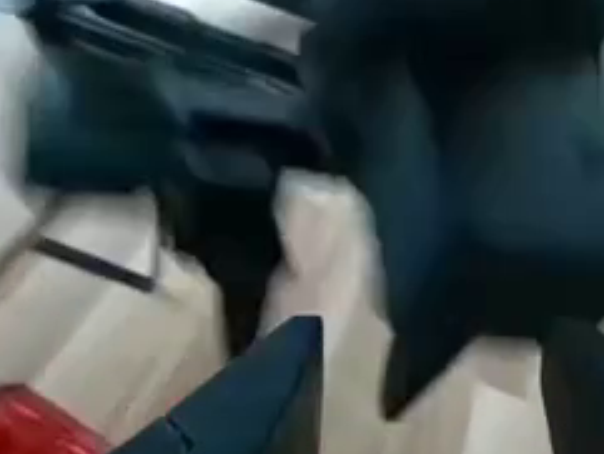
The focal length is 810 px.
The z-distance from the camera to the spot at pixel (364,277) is 21.3 in.
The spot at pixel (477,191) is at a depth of 5.5 in.
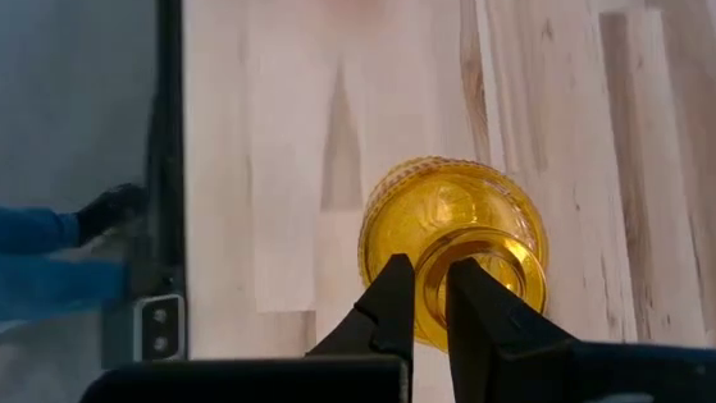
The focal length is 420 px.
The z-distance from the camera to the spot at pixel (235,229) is 12.4 in.
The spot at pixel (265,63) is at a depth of 12.7 in.
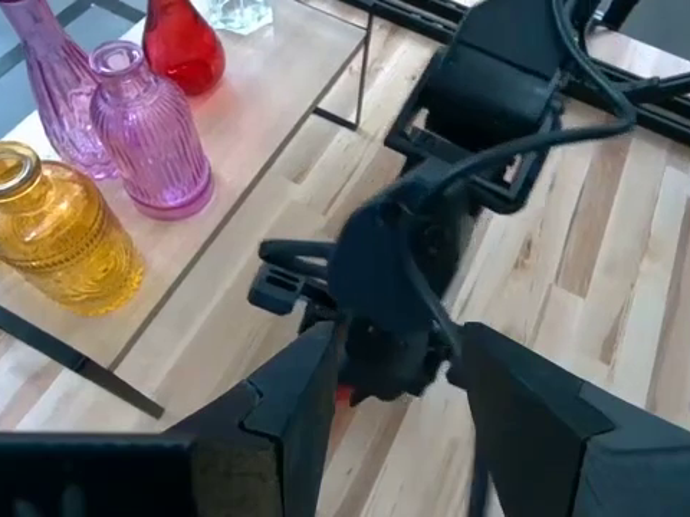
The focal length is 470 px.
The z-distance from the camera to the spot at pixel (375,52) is 26.6 in.
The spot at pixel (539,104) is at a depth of 9.5 in.
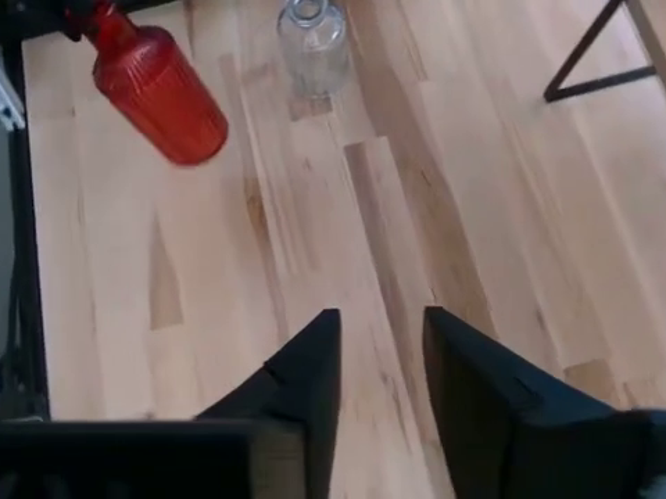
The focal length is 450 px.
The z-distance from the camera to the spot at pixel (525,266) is 15.7 in.
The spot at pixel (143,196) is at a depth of 17.6 in.
